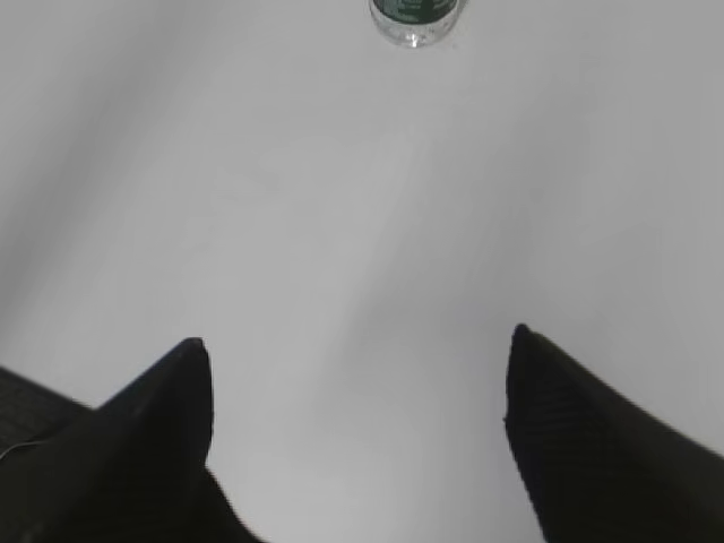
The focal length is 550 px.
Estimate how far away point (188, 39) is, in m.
0.397
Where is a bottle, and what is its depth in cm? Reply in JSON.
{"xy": [415, 23], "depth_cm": 36.7}
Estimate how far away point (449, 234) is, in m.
0.353
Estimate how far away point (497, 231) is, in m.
0.354
